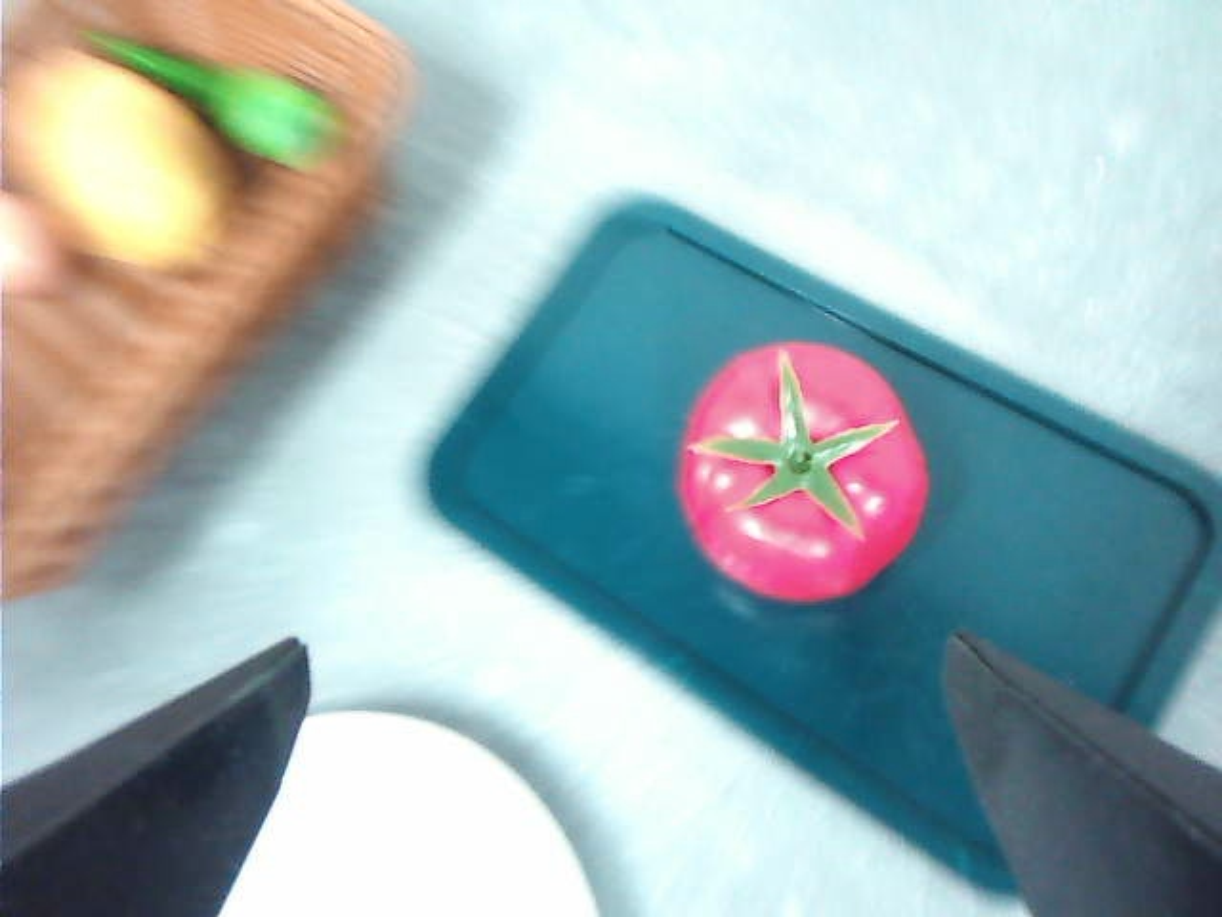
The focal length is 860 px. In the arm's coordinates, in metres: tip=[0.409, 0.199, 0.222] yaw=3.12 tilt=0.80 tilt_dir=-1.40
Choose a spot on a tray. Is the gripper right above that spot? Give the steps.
Tray: at (556, 480)
Spot straight below the gripper: (729, 764)
Error right in the picture ~ -0.061 m
Error up in the picture ~ 0.102 m
Picture right, in the arm's axes = (cos(yaw), sin(yaw)) = (cos(3.12), sin(3.12)) = (-1.000, 0.022)
Picture up, in the arm's axes = (-sin(yaw), cos(yaw)) = (-0.022, -1.000)
Move = error right * picture right + error up * picture up = -0.061 * (-1.000, 0.022) + 0.102 * (-0.022, -1.000) = (0.059, -0.103) m
New position = tip + move = (0.409, 0.199) + (0.059, -0.103) = (0.468, 0.096) m
Distance to move = sqrt(0.059**2 + (-0.103)**2) = 0.119 m
Lined up (within 0.02 m)? 0.119 >= 0.02, so no
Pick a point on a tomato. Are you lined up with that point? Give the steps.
Tomato: at (802, 472)
Spot straight below the gripper: (729, 764)
Error right in the picture ~ 0.029 m
Error up in the picture ~ 0.074 m
Picture right, in the arm's axes = (cos(yaw), sin(yaw)) = (cos(3.12), sin(3.12)) = (-1.000, 0.022)
Picture up, in the arm's axes = (-sin(yaw), cos(yaw)) = (-0.022, -1.000)
Move = error right * picture right + error up * picture up = 0.029 * (-1.000, 0.022) + 0.074 * (-0.022, -1.000) = (-0.031, -0.073) m
New position = tip + move = (0.409, 0.199) + (-0.031, -0.073) = (0.378, 0.126) m
Distance to move = sqrt((-0.031)**2 + (-0.073)**2) = 0.079 m
Lined up (within 0.02 m)? 0.079 >= 0.02, so no
